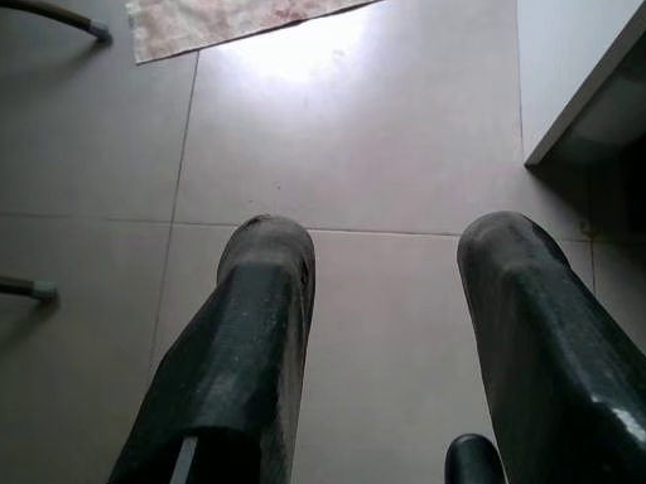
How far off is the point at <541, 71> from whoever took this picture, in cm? 60.9 cm from the camera.
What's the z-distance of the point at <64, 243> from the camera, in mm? I'd estimate 807 mm.
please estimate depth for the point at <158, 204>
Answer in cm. The camera is 77.1 cm from the point at <158, 204>.
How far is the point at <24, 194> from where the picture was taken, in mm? Approximately 846 mm.
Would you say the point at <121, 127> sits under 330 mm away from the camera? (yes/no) No.
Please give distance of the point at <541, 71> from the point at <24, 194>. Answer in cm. Close to 80.0 cm.
